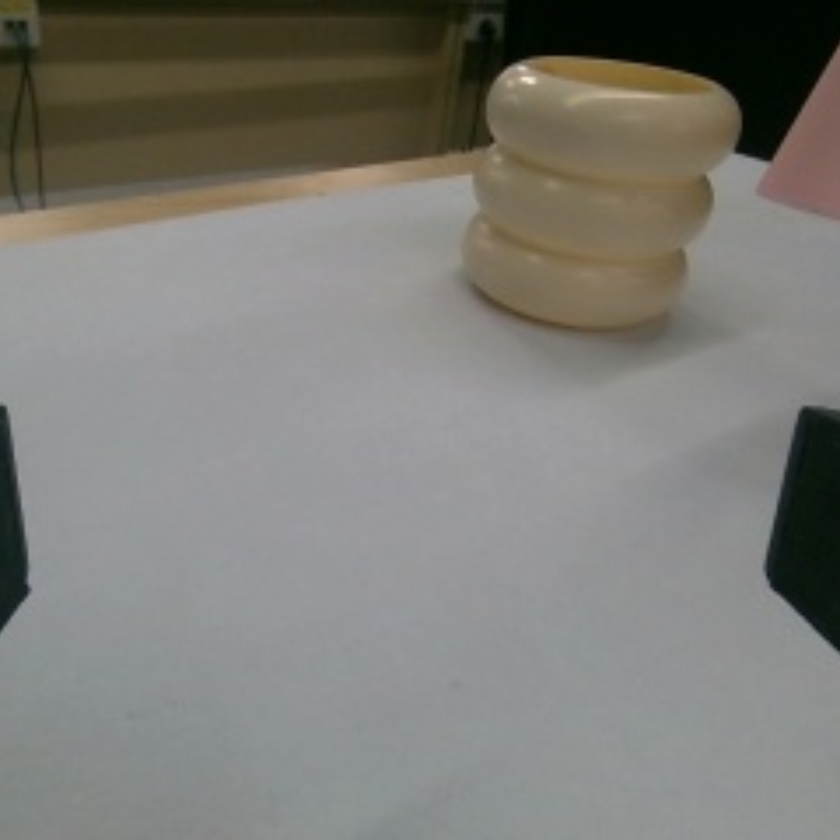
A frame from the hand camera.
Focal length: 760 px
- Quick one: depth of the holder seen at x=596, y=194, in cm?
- Around 30.5 centimetres.
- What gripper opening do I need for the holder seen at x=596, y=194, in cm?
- Around 9.8 centimetres.
